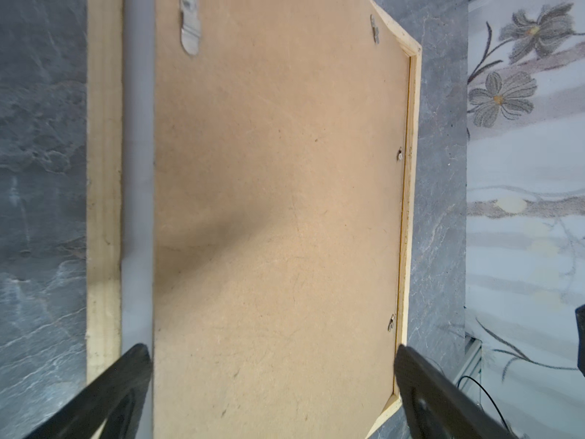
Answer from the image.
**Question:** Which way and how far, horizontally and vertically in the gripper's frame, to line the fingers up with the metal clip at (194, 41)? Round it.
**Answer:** 4 centimetres left; 11 centimetres up

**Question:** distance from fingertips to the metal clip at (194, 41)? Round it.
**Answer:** around 15 centimetres

